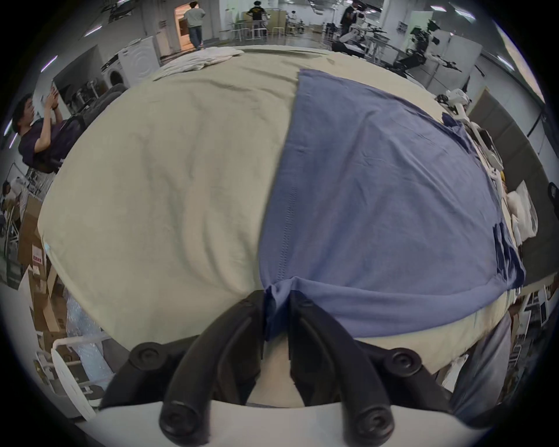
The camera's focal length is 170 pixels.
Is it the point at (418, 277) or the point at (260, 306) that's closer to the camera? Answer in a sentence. Of the point at (260, 306) and the point at (418, 277), the one nearer the lens is the point at (260, 306).
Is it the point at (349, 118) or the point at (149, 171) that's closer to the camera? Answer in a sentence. Of the point at (149, 171) and the point at (349, 118), the one nearer the lens is the point at (149, 171).
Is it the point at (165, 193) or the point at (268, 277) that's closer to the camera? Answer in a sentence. Of the point at (268, 277) and the point at (165, 193), the one nearer the lens is the point at (268, 277).
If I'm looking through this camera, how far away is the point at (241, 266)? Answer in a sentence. The depth at the point at (241, 266) is 0.116 m.
